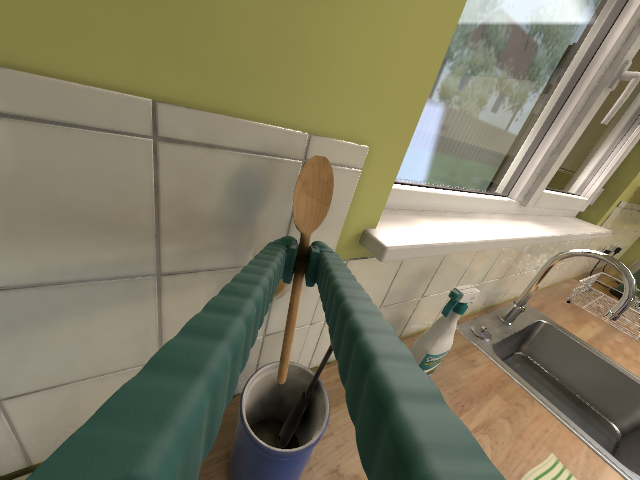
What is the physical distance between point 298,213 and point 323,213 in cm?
3.2

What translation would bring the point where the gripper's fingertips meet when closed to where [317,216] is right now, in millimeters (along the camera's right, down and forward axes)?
(18, -49, -11)

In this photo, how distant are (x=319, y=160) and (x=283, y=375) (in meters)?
0.276

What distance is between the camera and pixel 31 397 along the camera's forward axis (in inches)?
12.02

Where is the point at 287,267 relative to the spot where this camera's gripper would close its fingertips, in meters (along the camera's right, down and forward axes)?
(-0.012, 0.005, -0.034)

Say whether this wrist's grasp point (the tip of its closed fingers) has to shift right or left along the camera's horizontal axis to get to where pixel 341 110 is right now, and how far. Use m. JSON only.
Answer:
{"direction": "right", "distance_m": 0.047}

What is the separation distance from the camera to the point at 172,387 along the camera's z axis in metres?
0.068

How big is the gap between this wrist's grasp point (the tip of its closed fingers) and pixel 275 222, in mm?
73

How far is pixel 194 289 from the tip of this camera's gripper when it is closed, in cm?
15.0

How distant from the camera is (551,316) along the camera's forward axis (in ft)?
3.639

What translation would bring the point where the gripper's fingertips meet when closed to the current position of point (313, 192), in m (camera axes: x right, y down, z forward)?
(0.014, -0.074, -0.023)

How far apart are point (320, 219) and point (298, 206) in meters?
0.033

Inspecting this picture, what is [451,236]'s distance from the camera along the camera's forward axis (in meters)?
0.532

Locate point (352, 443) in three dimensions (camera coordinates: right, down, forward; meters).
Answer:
(0.060, 0.376, 0.485)

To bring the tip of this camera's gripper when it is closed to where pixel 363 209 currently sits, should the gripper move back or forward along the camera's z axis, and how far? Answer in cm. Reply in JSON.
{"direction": "forward", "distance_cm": 11.8}

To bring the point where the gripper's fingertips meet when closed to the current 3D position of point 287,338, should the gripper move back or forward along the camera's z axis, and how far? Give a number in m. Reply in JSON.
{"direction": "forward", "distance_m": 0.026}

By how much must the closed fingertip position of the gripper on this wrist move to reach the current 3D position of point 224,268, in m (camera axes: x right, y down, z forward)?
(-0.104, 0.014, 0.044)

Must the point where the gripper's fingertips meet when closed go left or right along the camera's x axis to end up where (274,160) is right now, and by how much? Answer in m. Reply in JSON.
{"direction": "left", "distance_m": 0.031}

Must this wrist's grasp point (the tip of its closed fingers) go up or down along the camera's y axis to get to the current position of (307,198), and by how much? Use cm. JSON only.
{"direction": "up", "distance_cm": 6.7}

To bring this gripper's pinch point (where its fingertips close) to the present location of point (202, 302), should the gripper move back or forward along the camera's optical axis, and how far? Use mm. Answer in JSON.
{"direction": "forward", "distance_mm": 52}
